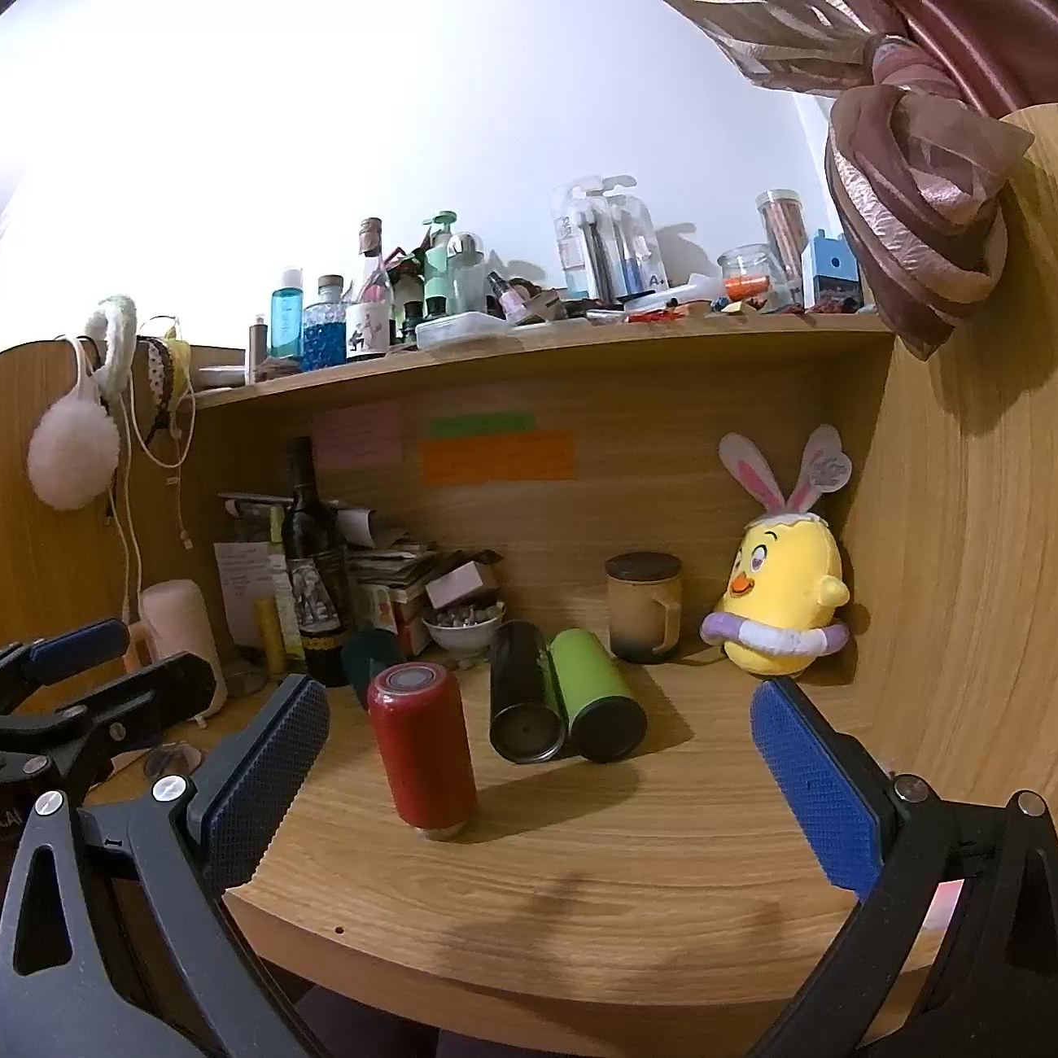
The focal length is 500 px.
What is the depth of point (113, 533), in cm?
42.3
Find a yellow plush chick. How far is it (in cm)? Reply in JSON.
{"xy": [771, 622], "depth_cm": 45.9}
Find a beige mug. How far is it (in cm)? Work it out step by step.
Pixel: (644, 582)
Endpoints: (643, 552), (645, 663)
Apparent size = √((645 − 643)² + (663 − 552)²) = 111 px
Real size ≈ 13.4 cm
Distance from the camera = focal length × real size ÷ apparent size = 500 × 13.4 ÷ 111 = 60.4 cm
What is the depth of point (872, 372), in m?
0.38
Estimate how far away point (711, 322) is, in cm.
35.8
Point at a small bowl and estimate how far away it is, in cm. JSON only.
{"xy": [467, 640], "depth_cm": 61.3}
